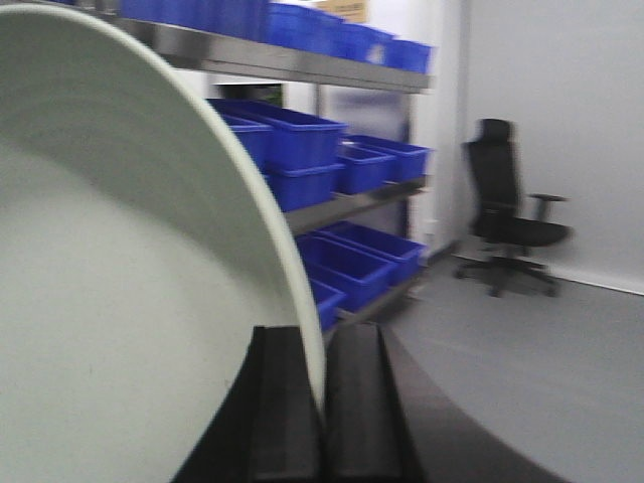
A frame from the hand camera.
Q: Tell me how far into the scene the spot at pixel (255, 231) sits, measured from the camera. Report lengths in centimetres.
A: Roughly 12.6cm.
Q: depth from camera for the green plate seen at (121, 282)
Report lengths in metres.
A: Looks like 0.156m.
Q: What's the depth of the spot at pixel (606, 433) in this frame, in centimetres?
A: I'd estimate 177.8cm.
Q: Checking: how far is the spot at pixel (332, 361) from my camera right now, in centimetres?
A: Roughly 9.9cm.
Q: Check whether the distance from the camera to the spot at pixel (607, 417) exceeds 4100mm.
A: No.
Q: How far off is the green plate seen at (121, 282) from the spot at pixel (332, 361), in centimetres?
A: The distance is about 8.6cm.
